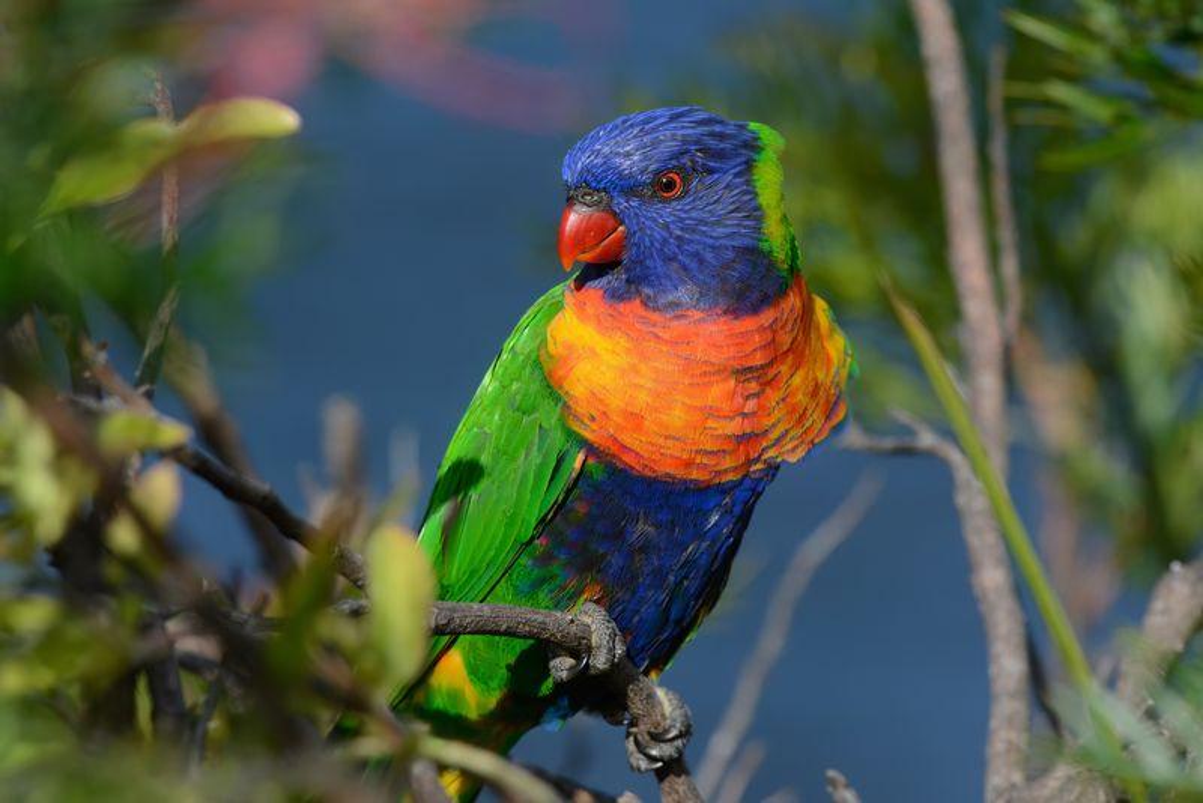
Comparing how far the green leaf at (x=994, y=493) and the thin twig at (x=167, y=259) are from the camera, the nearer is the thin twig.
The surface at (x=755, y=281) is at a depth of 859 mm.
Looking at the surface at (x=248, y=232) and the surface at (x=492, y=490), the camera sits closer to the surface at (x=248, y=232).
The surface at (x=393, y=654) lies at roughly 435 mm from the camera.
